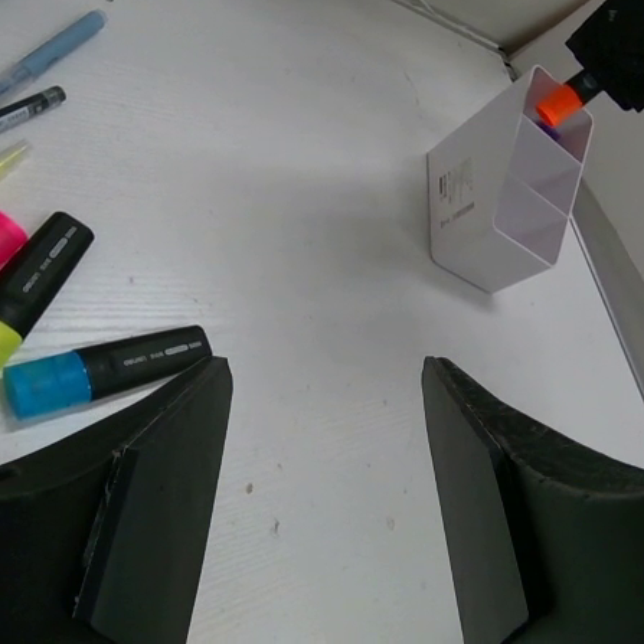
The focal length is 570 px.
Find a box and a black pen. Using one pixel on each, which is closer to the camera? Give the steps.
Box: at (504, 182), depth ≈ 47.4 cm
Black pen: at (15, 114), depth ≈ 30.4 cm
Comparison: 30.4 < 47.4
Closer to the camera: black pen
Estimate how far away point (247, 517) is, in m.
0.31
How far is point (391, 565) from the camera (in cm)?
36.2
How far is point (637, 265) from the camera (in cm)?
77.6
